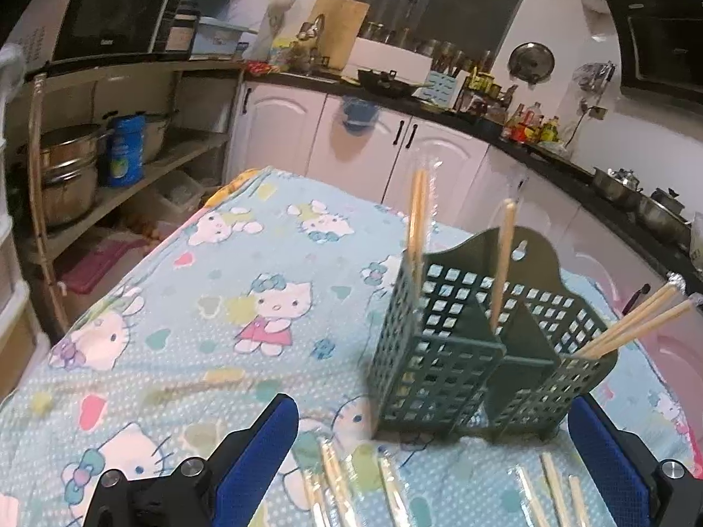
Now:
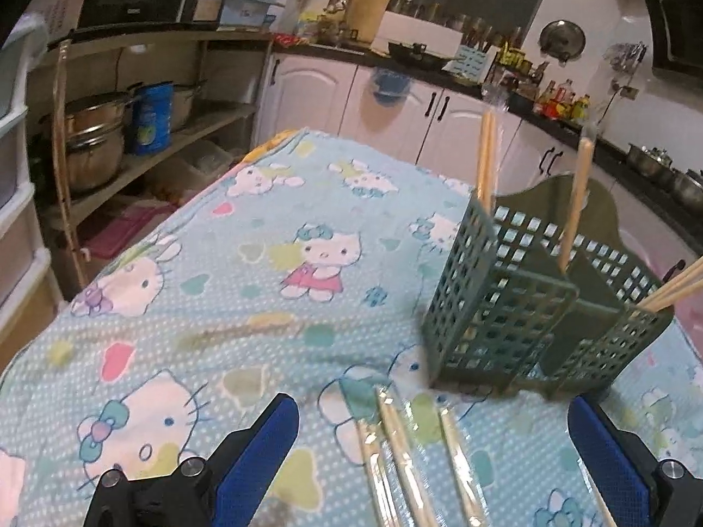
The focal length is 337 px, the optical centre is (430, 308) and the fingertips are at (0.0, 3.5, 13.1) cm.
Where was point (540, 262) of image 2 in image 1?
[474, 317]
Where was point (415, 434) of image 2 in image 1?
[356, 483]
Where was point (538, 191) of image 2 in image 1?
[471, 246]
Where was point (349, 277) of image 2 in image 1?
[299, 329]
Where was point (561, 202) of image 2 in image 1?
[493, 256]
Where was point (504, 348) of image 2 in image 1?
[439, 402]
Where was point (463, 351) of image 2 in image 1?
[399, 405]
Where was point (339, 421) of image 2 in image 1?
[287, 471]
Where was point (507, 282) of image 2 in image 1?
[428, 347]
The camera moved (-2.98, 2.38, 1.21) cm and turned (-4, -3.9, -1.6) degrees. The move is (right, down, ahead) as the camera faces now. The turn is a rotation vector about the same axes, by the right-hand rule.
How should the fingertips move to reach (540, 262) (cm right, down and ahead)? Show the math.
Same point in image 1: (474, 317)
Lens distortion: too large to triangulate
Depth by eye ≈ 23.4 cm
Right of the camera ≈ 8.0 cm
Down from the camera ≈ -3.3 cm
Offset = (right, down, depth) - fingertips = (8.0, -3.3, 23.4) - (0.0, 3.5, 13.1) = (8.0, -6.8, 10.3) cm
Would the fingertips close on that exact spot? no
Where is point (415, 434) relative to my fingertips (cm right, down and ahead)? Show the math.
Same point in image 1: (356, 483)
Lens distortion: too large to triangulate
Depth by eye ≈ 20.1 cm
Right of the camera ≈ -1.0 cm
Down from the camera ≈ 8.0 cm
Offset = (right, down, depth) - fingertips = (-1.0, 8.0, 20.1) - (0.0, 3.5, 13.1) = (-1.0, 4.5, 7.0) cm
Would the fingertips close on that exact spot? no
